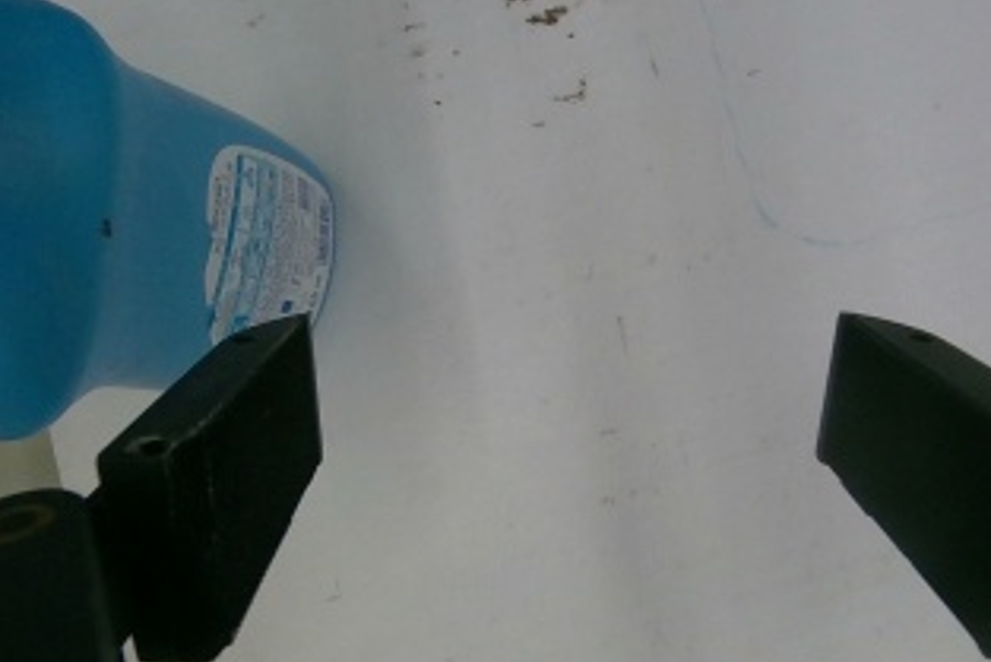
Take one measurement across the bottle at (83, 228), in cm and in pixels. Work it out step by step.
True span ~ 6.8 cm
Endpoints: (83, 23), (83, 391)
Span in pixels = 391 - 23 = 368 px
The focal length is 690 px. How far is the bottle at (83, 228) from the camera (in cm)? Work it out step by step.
Depth = focal length * true span / span in pixels = 690 * 6.8 / 368 = 12.8 cm
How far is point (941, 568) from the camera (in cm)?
8.0
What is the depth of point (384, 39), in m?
0.28
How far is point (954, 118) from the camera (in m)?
0.27
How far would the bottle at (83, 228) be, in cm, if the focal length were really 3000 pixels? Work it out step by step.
Depth = focal length * true span / span in pixels = 3000 * 6.8 / 368 = 55.4 cm
